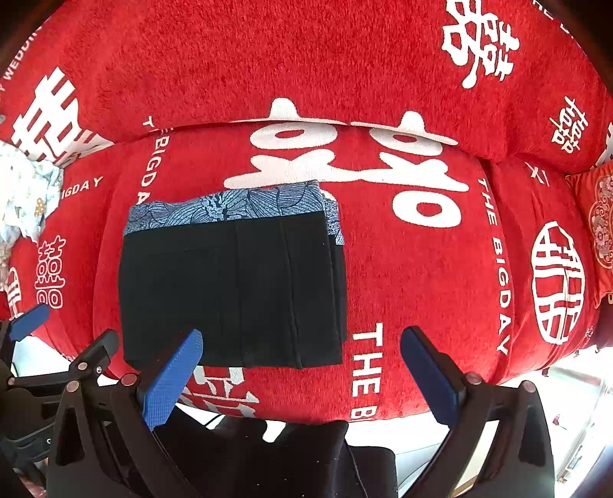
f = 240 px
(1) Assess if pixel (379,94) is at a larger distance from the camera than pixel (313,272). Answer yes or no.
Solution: Yes.
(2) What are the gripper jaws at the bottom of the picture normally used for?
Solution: They are used for grasping and moving objects.
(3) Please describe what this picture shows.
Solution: A folded black cloth item with a blue patterned edge lies on a red fabric surface with white lettering and Chinese characters, with a pale patterned cloth at the left and black gripper jaws with blue pads at the bottom.
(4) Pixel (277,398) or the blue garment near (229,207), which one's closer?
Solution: Going with the blue garment near (229,207).
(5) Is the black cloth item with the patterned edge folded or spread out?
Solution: It is folded into a compact, roughly square shape.
